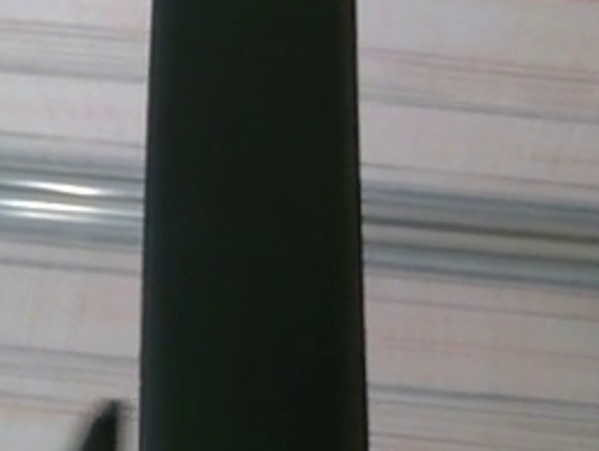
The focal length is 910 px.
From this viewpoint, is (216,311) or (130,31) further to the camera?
(130,31)

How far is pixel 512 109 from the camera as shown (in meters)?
0.636

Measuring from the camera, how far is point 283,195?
0.205 feet

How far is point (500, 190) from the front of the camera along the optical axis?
74.0 centimetres

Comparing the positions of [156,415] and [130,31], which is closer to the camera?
[156,415]

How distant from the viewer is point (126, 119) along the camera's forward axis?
27.63 inches

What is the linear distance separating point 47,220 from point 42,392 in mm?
150

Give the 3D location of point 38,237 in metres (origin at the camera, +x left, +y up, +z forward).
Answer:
(0.224, -0.010, 0.781)

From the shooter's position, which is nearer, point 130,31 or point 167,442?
point 167,442

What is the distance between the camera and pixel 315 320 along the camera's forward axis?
6.1 centimetres

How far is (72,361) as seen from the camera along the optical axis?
734 millimetres

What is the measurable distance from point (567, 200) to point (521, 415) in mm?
176

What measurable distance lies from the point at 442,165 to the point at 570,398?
8.28 inches

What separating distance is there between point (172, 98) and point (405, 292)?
704 mm

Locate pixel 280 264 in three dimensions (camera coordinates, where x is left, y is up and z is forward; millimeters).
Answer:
(1, -3, 61)

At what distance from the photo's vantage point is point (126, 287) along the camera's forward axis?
0.761 m

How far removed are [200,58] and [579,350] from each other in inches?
28.39

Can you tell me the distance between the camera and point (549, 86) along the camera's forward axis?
1.998 ft

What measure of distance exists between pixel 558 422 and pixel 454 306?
0.398ft

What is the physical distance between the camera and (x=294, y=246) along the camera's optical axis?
0.062 m

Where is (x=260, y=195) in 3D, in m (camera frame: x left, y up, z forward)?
(0.003, 0.002, 0.062)
